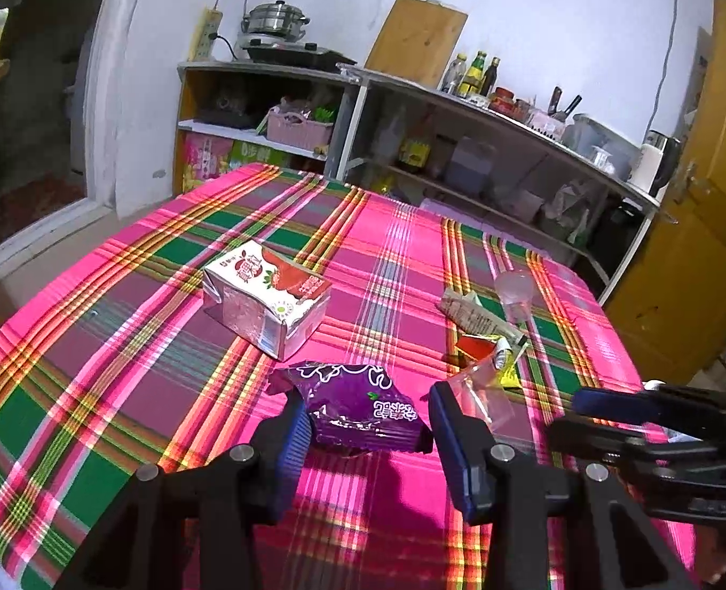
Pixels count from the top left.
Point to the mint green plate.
Not in this picture.
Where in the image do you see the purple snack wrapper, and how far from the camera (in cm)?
[348, 390], 11 cm
